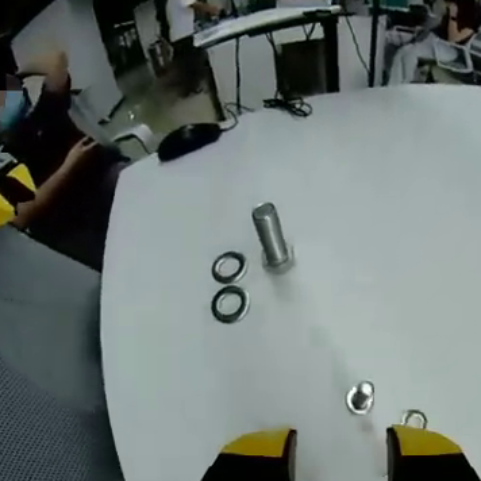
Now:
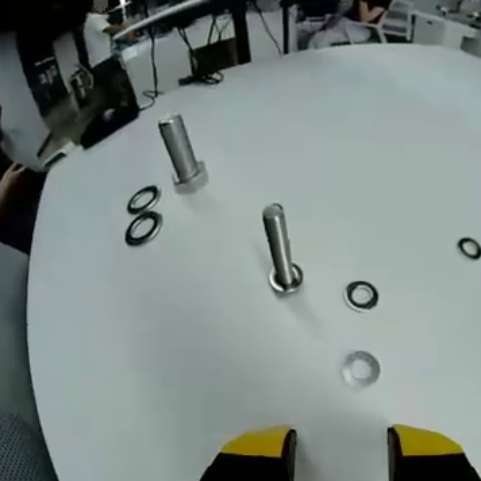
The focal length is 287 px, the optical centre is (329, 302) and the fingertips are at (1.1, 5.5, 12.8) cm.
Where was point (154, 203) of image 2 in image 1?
[241, 276]
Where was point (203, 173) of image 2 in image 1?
[291, 258]
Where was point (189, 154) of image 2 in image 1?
[280, 243]
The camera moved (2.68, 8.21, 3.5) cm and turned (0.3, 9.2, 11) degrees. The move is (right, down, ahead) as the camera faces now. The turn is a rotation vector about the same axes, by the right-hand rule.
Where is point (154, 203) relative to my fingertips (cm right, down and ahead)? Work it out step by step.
Same point in image 1: (241, 276)
Lens distortion: too large to triangulate
Depth by eye ≈ 20.2 cm
Right of the camera ≈ -15.0 cm
Down from the camera ≈ -8.5 cm
Offset = (right, down, depth) - fingertips = (-15.0, -8.5, 20.2) - (1.1, 5.5, 12.8) = (-16.1, -14.0, 7.4) cm
Between the fingers? no
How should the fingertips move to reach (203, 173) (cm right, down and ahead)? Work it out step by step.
Same point in image 1: (291, 258)
Lens distortion: too large to triangulate
Depth by eye ≈ 20.6 cm
Right of the camera ≈ -10.6 cm
Down from the camera ≈ -10.8 cm
Offset = (right, down, depth) - fingertips = (-10.6, -10.8, 20.6) - (1.1, 5.5, 12.8) = (-11.7, -16.3, 7.8) cm
Between the fingers? no
